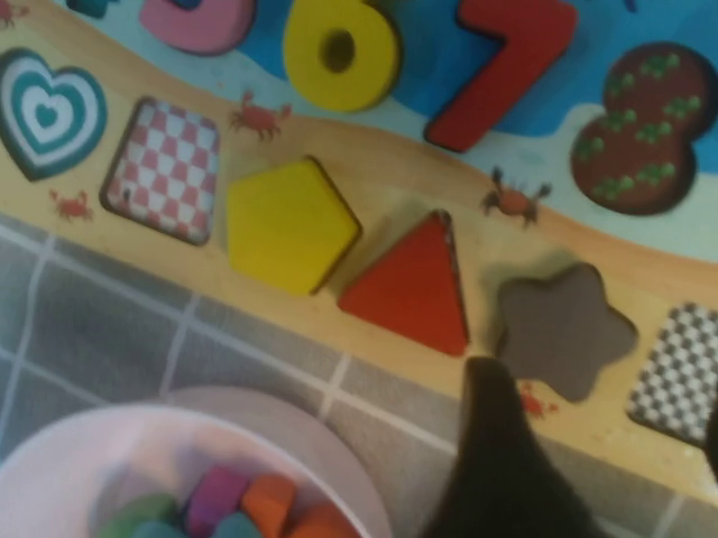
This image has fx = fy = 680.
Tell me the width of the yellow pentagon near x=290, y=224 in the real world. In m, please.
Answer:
approximately 0.036 meters
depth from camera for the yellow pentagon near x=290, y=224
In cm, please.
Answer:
approximately 18.6 centimeters
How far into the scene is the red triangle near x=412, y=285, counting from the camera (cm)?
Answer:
approximately 18.3 centimeters
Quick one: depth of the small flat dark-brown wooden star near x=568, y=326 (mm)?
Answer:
approximately 175 millimeters
